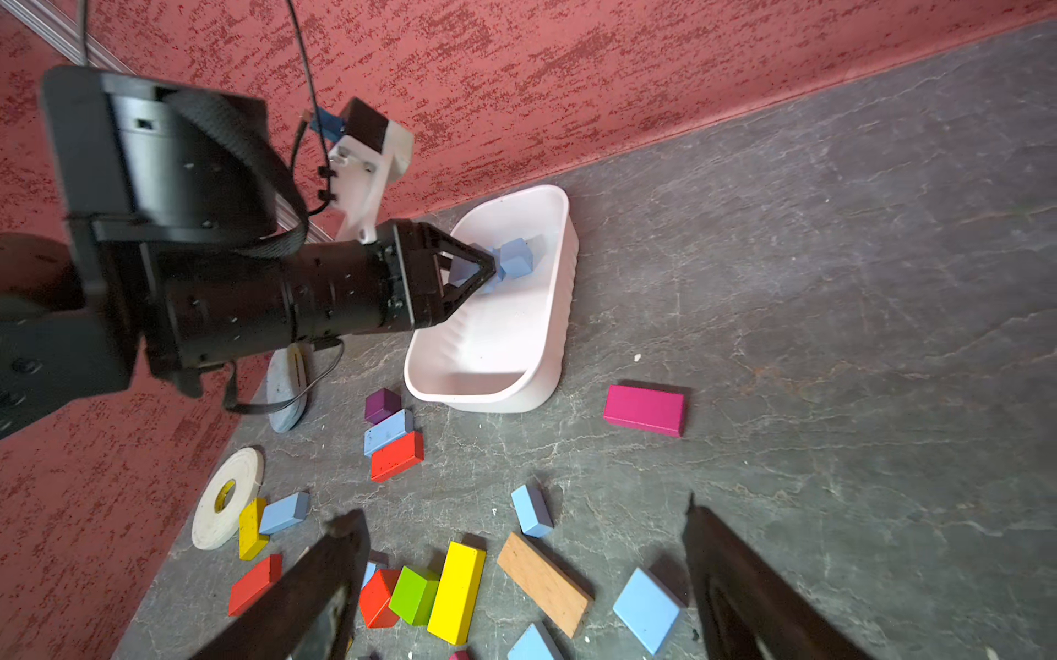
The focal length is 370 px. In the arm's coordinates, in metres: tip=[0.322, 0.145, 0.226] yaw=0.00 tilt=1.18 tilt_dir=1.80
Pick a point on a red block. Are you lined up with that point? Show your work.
Red block: pixel (402, 455)
Going straight down, the gripper lands at: (675, 591)
Error right in the picture ≈ -0.255 m
Error up in the picture ≈ 0.120 m
Picture right, in the arm's axes = (cos(yaw), sin(yaw)) = (cos(0.00), sin(0.00)) = (1.000, 0.000)
Picture up, in the arm's axes = (-sin(yaw), cos(yaw)) = (0.000, 1.000)
Move = error right · picture right + error up · picture up = -0.255 · (1.000, 0.000) + 0.120 · (0.000, 1.000) = (-0.255, 0.120) m
Goal = tip + move = (0.322, 0.145) + (-0.255, 0.120) = (0.067, 0.265) m
Distance to move = √((-0.255)² + 0.120²) = 0.282 m
Lined up (within 0.02 m)? 0.282 ≥ 0.02, so no
